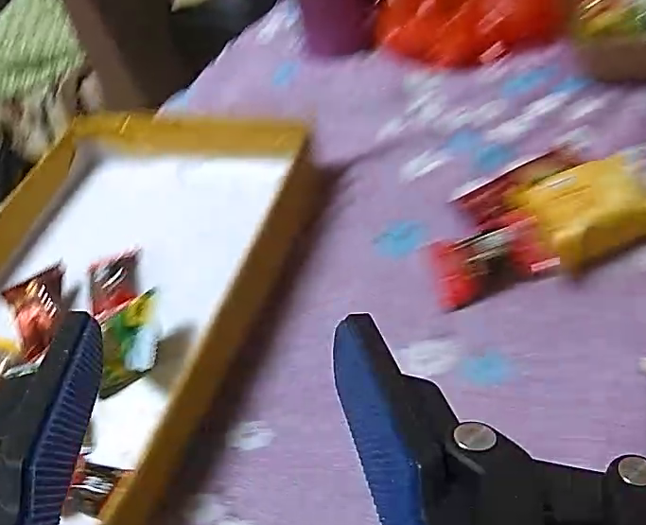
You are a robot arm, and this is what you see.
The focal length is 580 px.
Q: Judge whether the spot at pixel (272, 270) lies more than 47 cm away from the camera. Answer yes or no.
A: No
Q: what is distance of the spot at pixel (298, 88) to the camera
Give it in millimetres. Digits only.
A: 472
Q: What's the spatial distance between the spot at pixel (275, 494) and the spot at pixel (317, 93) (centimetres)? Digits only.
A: 31.7
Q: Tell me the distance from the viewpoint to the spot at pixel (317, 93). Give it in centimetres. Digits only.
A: 45.9
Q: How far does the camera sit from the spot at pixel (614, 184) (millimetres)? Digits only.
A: 283
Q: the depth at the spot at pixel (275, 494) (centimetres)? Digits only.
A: 26.1
